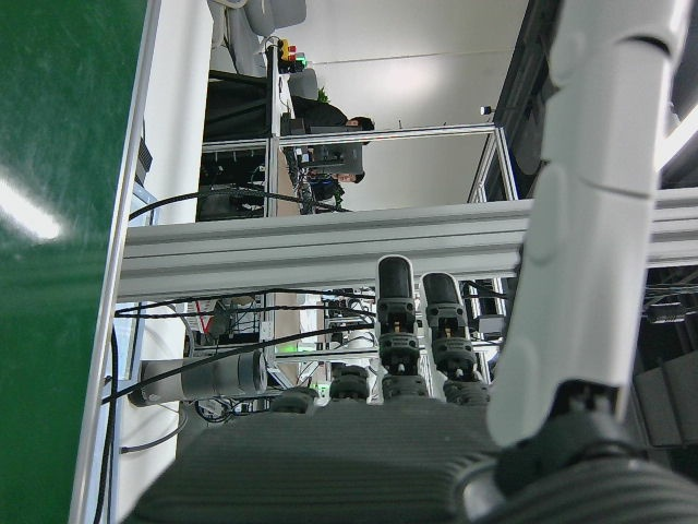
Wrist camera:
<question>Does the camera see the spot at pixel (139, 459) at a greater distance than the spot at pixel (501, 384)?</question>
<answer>yes</answer>
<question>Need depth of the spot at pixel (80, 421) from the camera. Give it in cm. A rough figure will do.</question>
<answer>24</answer>
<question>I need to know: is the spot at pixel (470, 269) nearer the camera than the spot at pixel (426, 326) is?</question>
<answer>no</answer>
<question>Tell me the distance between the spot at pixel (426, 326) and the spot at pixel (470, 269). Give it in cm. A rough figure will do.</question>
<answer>21</answer>
